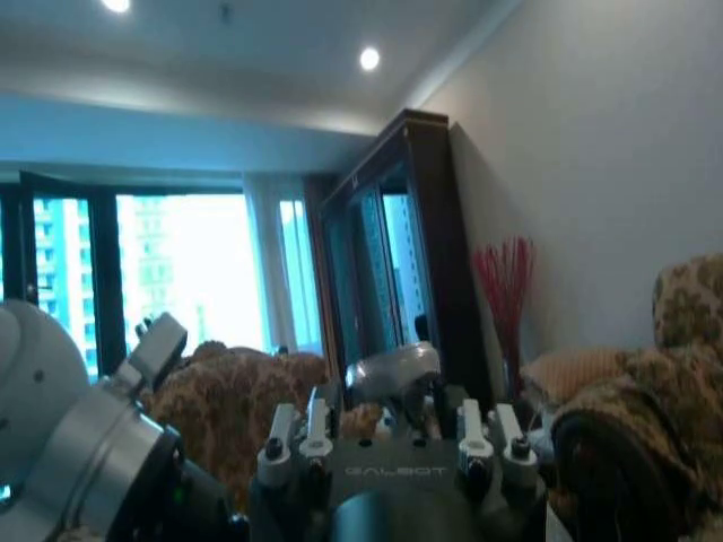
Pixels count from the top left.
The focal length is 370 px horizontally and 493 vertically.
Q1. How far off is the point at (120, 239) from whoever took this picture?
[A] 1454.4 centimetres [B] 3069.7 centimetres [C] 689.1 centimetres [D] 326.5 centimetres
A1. [D]

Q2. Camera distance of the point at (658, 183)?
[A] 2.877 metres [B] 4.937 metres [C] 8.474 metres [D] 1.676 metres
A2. [D]

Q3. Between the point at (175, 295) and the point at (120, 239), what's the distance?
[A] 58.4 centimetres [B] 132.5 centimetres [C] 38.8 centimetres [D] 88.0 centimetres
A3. [A]

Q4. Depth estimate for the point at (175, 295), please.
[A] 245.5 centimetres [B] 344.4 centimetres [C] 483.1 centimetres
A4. [B]

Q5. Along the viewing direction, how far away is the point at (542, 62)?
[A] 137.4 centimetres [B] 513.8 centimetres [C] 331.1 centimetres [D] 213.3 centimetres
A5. [D]

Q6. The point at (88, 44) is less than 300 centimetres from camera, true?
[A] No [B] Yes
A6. [B]

